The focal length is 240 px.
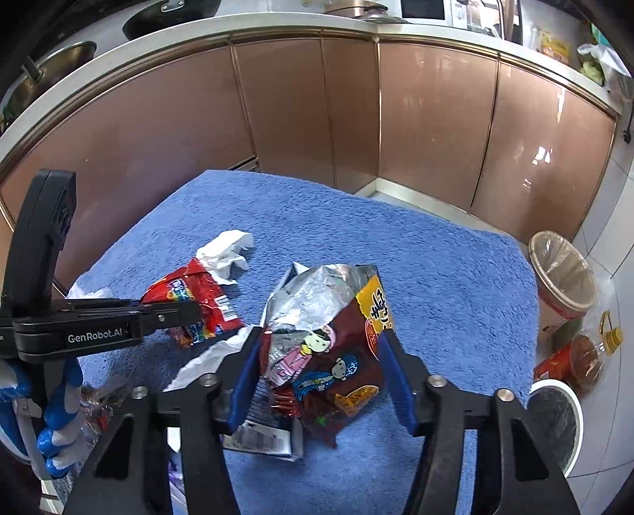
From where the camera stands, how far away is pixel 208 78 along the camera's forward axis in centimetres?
34.8

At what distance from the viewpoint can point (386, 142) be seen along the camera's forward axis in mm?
907

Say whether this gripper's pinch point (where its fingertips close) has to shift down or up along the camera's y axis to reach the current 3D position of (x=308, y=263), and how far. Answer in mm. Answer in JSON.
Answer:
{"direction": "up", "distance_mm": 42}

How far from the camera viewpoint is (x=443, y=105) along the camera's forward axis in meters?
0.633

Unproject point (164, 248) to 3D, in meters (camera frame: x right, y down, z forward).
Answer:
(-0.216, -0.029, 0.285)

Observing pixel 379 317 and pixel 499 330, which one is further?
pixel 499 330

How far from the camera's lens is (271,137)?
55.9 centimetres

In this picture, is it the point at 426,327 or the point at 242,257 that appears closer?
the point at 426,327

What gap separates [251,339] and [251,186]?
30.3 centimetres

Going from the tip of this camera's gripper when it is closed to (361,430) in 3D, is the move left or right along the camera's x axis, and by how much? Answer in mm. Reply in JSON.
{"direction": "right", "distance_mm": 25}

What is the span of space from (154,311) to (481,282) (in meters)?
0.273

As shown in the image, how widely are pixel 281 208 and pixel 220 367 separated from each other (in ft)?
0.820

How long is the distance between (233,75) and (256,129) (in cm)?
15.7

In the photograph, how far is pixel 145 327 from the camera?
117 millimetres

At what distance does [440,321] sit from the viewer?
182mm

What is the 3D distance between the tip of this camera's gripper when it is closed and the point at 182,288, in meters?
0.118

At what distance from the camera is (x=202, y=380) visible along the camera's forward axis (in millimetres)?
71

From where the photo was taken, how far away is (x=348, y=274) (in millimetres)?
125

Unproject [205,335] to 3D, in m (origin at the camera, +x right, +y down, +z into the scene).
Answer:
(-0.092, 0.052, 0.174)

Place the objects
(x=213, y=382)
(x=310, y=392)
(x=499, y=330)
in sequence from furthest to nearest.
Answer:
(x=499, y=330), (x=310, y=392), (x=213, y=382)

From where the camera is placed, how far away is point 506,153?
1.907ft

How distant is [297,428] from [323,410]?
0.068 feet

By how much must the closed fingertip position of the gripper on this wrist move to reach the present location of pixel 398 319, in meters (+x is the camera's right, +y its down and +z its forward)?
(0.061, 0.004, 0.060)

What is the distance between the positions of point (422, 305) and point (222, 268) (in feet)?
0.603

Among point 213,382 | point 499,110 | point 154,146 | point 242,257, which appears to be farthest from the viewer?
point 499,110

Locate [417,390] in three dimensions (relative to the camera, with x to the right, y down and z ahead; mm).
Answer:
(31, 40, 69)

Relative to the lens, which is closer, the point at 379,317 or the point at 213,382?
the point at 213,382
